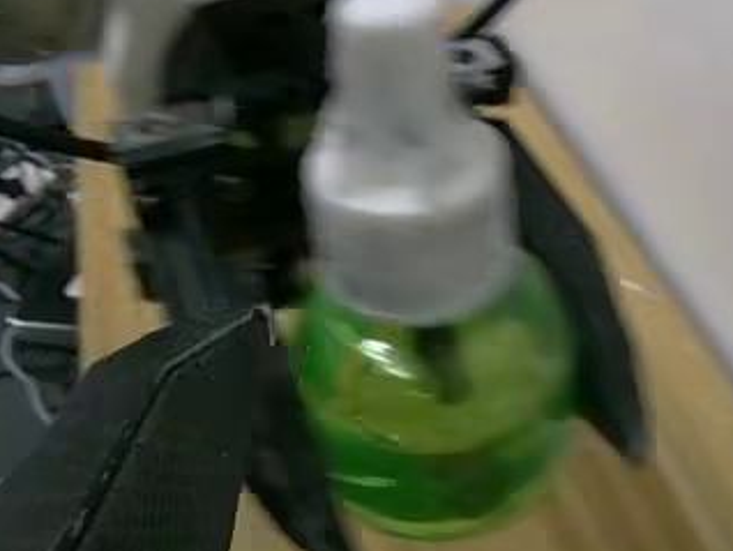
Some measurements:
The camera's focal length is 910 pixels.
Prompt: the depth at pixel (526, 464)? (in inches) Tell me briefly.
Response: Close to 5.4in.

Prompt: the depth at pixel (254, 180)? (in inches) Tell me briefly.
Response: Close to 6.6in.

Prompt: the depth at pixel (586, 418)? (in inches) Tell me briefly.
Response: Close to 5.9in.

